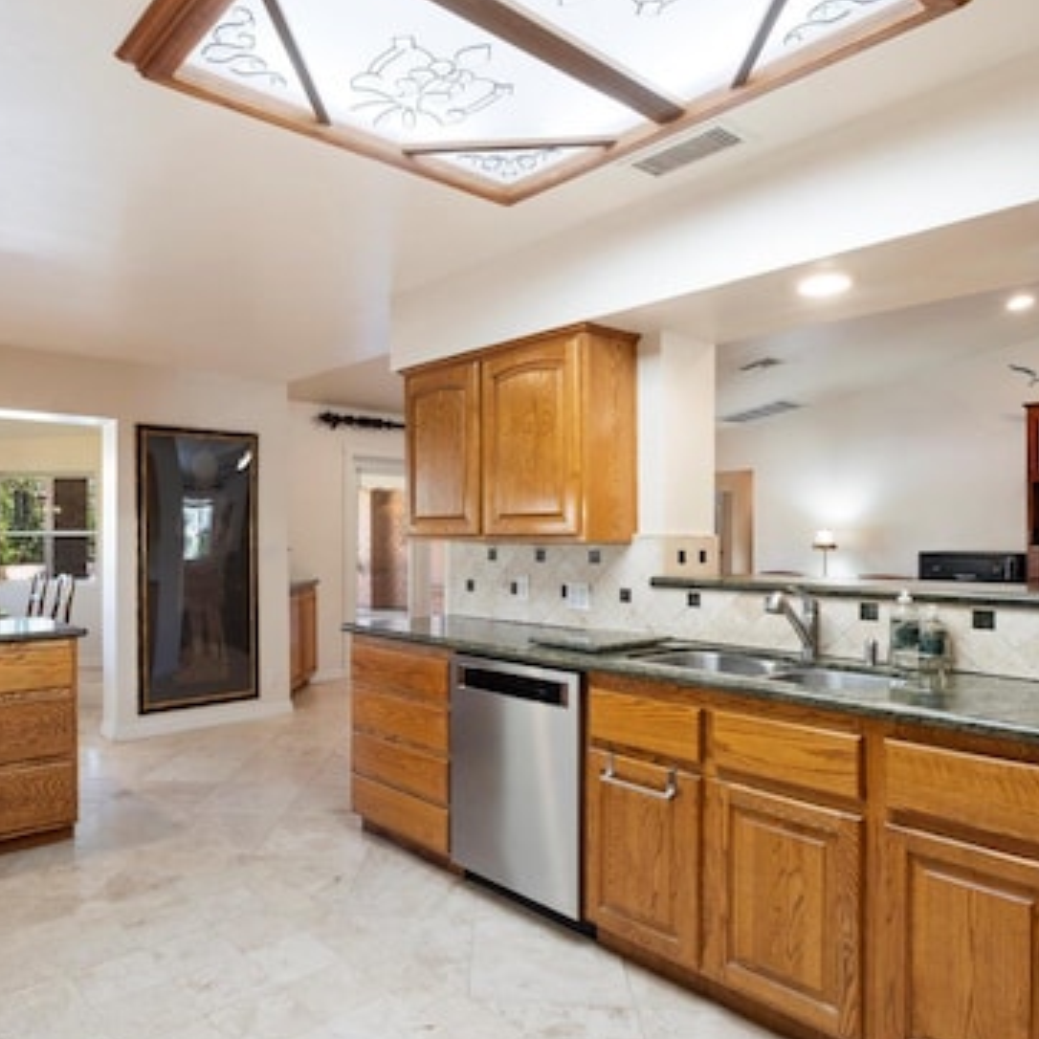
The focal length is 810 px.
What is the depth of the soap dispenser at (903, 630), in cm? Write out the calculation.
Edges: (906, 590), (901, 669)
Real span ~ 21.7 cm
Span in pixels = sqrt((906 - 901)**2 + (669 - 590)**2) = 79 px
Distance from the camera = focal length * real span / span in pixels = 810 * 21.7 / 79 = 222.5 cm
